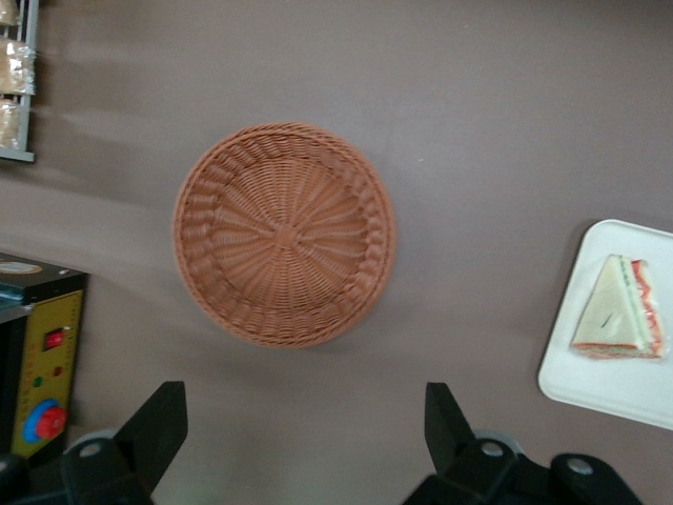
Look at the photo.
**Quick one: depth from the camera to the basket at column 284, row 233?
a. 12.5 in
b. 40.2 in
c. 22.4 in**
c. 22.4 in

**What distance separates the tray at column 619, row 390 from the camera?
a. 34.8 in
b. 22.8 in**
b. 22.8 in

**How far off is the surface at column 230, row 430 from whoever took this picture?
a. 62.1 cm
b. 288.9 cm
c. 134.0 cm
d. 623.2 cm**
a. 62.1 cm

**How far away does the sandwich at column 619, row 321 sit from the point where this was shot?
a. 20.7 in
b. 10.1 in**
a. 20.7 in

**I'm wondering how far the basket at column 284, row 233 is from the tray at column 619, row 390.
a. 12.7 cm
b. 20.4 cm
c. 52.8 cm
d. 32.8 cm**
c. 52.8 cm

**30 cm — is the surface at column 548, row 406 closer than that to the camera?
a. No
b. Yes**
a. No

